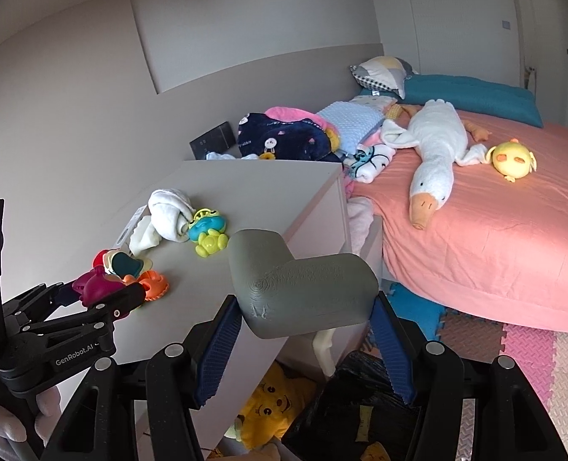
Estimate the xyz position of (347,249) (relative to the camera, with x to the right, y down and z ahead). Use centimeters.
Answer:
(13.6, 4.0, 54.4)

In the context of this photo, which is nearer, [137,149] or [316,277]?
[316,277]

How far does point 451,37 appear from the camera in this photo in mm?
1616

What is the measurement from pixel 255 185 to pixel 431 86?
166.8 cm

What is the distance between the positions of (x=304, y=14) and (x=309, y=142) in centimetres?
96.2

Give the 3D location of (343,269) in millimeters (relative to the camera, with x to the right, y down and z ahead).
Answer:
(26, 17, 111)

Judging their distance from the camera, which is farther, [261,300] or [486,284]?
[486,284]

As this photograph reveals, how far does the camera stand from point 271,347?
35.8 centimetres

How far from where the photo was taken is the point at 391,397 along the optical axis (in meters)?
0.660

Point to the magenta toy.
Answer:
[92, 283]

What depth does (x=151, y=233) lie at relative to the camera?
0.354 meters

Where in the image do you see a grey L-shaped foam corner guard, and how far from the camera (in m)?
(296, 287), 0.106 m

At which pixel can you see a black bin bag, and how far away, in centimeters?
(360,418), 64.0 centimeters

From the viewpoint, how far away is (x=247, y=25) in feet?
2.451

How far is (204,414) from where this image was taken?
0.248 meters

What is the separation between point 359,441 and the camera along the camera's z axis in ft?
1.893

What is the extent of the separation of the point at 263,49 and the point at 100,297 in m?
1.049

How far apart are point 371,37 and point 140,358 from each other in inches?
106.38

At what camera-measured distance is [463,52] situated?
165.3 centimetres

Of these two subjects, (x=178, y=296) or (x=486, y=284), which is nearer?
(x=178, y=296)
